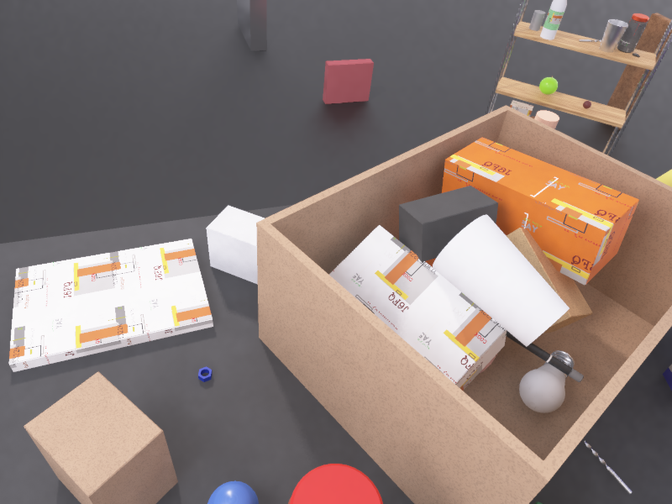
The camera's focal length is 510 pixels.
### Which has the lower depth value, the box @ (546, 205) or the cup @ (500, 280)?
cup

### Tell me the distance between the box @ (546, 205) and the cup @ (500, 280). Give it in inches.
5

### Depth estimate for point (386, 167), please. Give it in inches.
21

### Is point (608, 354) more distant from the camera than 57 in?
Nope.

